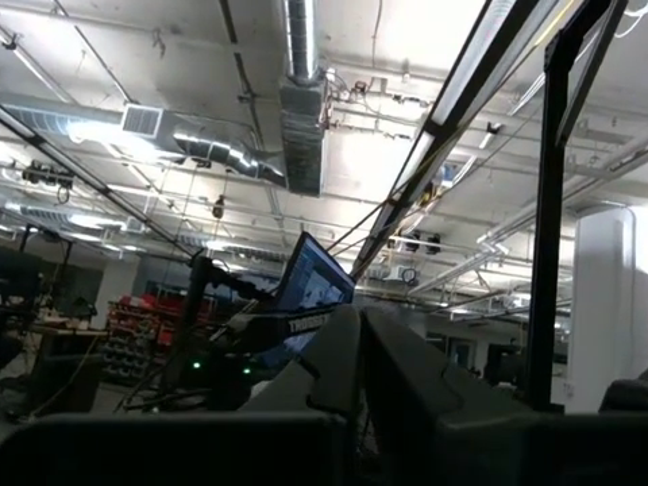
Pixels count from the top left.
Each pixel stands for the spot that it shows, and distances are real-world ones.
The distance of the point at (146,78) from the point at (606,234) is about 387 cm.
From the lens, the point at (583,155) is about 329 cm away.
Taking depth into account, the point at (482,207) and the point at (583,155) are 119 cm apart.
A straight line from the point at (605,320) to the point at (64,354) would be 464 cm long.
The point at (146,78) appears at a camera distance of 344 cm.
